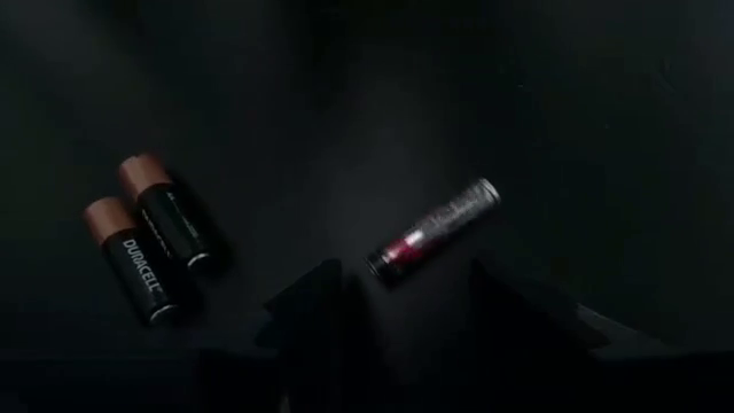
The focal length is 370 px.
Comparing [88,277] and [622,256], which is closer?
[622,256]

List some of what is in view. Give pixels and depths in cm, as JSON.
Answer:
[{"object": "silver-and-red battery", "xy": [436, 230], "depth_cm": 10.8}]

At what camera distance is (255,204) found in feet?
0.41

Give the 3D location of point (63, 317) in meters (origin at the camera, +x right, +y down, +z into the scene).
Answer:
(-0.102, 0.037, 0.123)

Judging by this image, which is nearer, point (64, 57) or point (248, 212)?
point (248, 212)

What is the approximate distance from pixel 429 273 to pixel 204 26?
14.0 centimetres

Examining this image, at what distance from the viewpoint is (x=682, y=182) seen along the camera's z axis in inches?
4.05

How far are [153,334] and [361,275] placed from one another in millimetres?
68

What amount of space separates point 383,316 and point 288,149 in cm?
6.4

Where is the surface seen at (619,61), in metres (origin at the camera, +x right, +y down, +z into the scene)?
(0.081, -0.047, 0.119)

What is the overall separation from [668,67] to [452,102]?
0.221 feet

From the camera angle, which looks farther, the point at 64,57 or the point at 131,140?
the point at 64,57

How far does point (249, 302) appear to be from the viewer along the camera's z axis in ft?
0.37

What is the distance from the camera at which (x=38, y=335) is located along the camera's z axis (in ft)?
0.40

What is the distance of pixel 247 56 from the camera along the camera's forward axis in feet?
0.48

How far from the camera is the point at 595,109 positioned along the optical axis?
115 mm

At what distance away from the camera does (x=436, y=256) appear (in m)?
0.11

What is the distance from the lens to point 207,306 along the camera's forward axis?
116 mm
